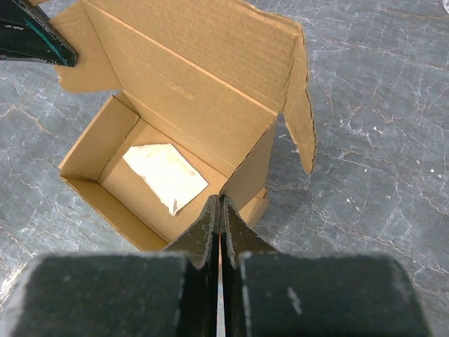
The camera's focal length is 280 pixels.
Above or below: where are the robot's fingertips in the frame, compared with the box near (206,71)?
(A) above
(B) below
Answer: B
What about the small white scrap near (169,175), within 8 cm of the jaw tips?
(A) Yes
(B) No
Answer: B
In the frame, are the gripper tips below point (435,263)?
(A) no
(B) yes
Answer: A
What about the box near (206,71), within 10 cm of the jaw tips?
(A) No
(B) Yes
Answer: B
